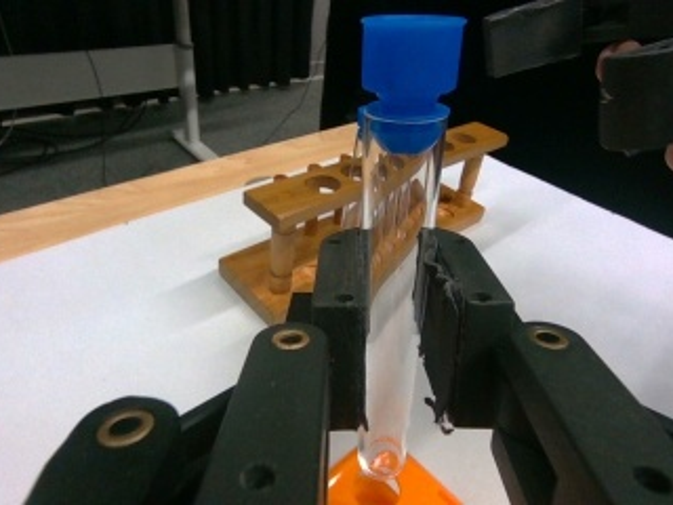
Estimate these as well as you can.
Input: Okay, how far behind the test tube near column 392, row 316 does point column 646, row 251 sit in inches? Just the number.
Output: 13.1
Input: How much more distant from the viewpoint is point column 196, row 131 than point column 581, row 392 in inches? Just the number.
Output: 69.3
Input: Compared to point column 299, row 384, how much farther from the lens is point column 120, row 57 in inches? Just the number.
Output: 59.5
